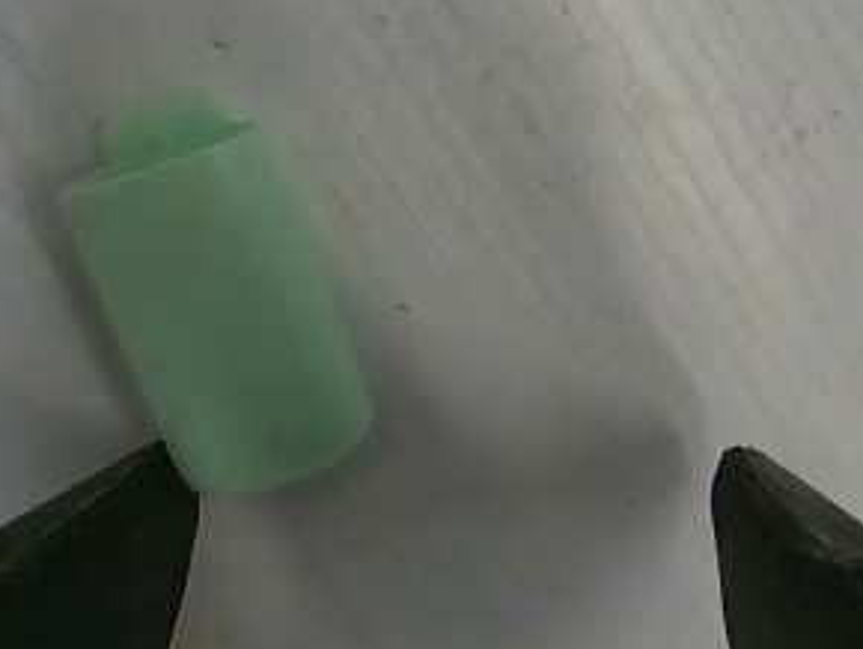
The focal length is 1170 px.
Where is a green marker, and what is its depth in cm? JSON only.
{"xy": [197, 251], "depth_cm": 13.1}
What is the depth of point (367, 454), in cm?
15.2
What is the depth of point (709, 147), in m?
0.14
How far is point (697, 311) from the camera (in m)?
0.15
